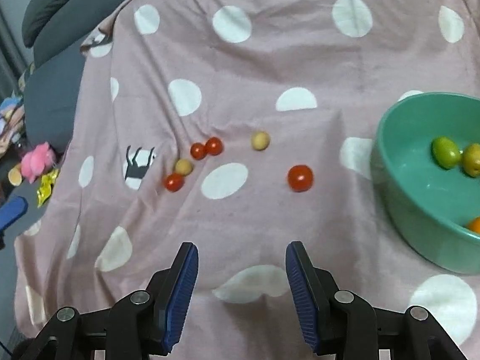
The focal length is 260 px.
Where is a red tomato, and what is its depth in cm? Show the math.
Location: (300, 176)
Edges: (300, 164), (300, 191)
Span in the image = 191 - 164 = 27 px
Real span: about 3.1 cm
Distance = focal length * real span / span in the image = 260 * 3.1 / 27 = 29.9 cm
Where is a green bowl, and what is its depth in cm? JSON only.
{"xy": [414, 207], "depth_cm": 15.1}
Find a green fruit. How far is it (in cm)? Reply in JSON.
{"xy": [445, 152], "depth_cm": 23.1}
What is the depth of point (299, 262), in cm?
10.0
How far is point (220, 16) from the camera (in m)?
0.38
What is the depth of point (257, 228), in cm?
28.0
